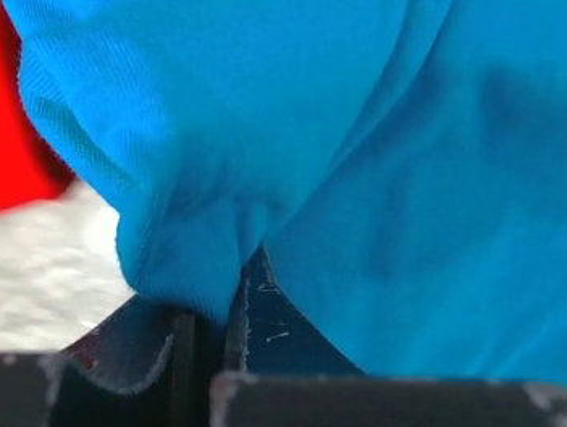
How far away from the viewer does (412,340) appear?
0.202 m

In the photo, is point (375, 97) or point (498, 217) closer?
point (375, 97)

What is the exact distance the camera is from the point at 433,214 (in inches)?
7.43

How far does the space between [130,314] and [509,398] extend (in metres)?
0.071

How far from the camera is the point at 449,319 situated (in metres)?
0.201

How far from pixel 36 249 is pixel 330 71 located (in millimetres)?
153

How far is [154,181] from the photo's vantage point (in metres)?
0.112

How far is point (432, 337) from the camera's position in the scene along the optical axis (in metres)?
0.202

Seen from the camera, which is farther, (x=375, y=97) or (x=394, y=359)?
(x=394, y=359)

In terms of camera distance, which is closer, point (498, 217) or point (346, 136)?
point (346, 136)

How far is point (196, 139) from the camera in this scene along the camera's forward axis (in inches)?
4.59

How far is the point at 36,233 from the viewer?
0.781ft

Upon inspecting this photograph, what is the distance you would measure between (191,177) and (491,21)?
0.101 metres

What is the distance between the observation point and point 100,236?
0.773 ft

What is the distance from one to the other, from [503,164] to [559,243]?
0.031 m

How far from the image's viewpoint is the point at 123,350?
0.266 ft

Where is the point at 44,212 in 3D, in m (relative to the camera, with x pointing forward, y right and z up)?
(0.235, -0.090, 0.000)

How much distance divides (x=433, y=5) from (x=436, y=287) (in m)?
0.084

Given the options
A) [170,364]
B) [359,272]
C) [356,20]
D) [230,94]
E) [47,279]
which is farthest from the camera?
[47,279]

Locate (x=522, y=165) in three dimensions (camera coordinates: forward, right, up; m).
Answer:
(0.185, 0.069, 0.014)

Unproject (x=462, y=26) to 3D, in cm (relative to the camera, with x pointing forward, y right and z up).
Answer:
(16.9, 4.8, 5.0)

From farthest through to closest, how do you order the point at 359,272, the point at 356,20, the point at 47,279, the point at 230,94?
the point at 47,279
the point at 359,272
the point at 356,20
the point at 230,94

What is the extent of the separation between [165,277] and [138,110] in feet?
0.101
